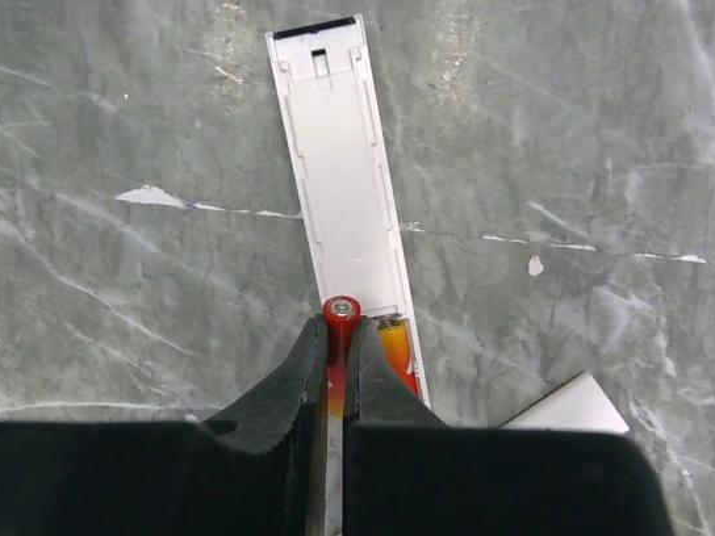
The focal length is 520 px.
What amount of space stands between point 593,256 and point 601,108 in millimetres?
51

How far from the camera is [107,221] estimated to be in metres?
0.185

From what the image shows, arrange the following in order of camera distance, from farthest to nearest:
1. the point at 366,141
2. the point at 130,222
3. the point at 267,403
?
the point at 130,222, the point at 366,141, the point at 267,403

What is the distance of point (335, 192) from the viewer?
0.158 meters

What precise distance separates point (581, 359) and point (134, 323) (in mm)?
167

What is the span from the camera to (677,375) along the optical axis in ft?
0.632

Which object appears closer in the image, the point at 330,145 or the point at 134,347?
the point at 330,145

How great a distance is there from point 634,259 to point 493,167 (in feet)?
0.202

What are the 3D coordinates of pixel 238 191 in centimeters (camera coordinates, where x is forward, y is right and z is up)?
(18.2, -4.2, 2.7)

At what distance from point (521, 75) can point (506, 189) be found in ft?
0.126

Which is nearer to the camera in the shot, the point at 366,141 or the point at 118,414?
the point at 366,141

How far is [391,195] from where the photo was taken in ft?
0.524

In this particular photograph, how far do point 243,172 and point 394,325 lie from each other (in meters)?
0.075

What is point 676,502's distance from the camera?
0.203 meters

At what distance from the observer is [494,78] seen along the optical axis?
0.174 m

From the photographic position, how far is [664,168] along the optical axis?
0.585 feet

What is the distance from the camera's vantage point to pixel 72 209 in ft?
0.606

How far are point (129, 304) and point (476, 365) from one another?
13.1cm

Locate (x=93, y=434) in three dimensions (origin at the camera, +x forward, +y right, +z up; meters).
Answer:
(0.034, -0.017, -0.011)

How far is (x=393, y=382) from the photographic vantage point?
0.320 feet

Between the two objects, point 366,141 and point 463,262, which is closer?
point 366,141

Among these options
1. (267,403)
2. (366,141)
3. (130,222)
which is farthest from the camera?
(130,222)

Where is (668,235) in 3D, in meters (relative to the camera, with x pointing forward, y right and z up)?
(0.183, 0.111, 0.011)
